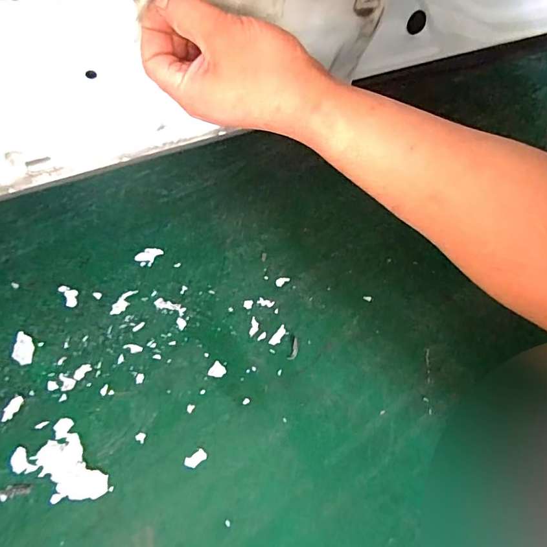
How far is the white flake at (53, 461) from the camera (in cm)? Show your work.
Edges: (57, 421), (104, 495)
Physical size ~ 10.9 cm
Size in the image = sqrt((104 - 57)**2 + (495 - 421)**2) = 88 px
Focal length ~ 430 px
Depth = focal length * physical size / size in the image = 430 * 10.9 / 88 = 53.3 cm
